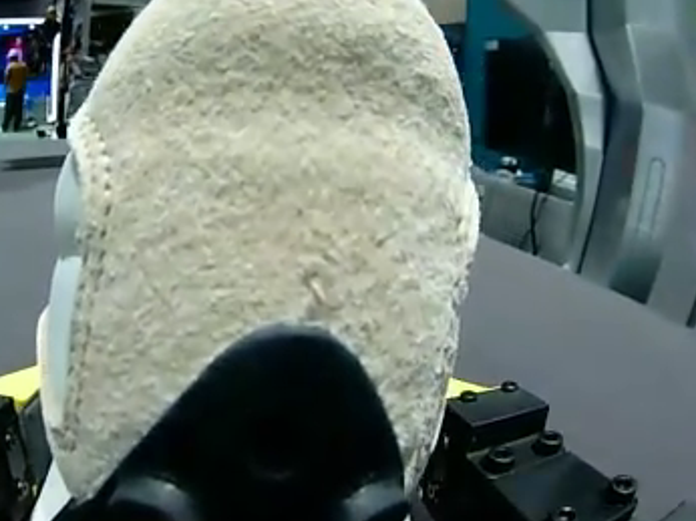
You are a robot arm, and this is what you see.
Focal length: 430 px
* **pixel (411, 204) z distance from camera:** 0.060 m
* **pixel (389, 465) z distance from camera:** 0.056 m
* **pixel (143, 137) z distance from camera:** 0.050 m
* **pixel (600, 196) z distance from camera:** 0.611 m
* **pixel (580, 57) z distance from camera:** 0.514 m
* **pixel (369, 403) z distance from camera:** 0.054 m
